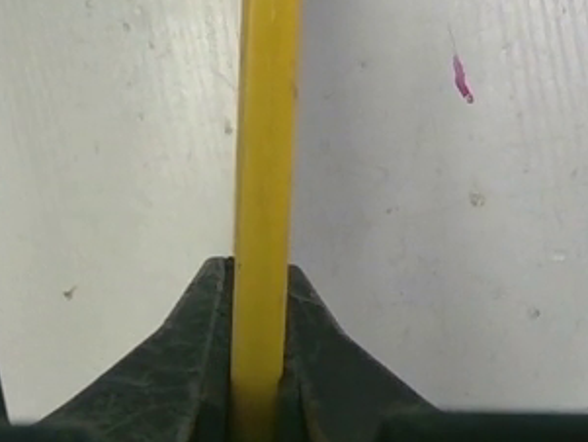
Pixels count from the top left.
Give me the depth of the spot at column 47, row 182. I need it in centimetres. roughly 31.8 cm
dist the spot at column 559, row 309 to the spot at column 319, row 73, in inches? roughly 4.5 in
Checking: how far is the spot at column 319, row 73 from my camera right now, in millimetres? roughly 291 mm
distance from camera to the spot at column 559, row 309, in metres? roughly 0.291 m
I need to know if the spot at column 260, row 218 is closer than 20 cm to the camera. yes
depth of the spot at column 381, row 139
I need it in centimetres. roughly 29.1 cm
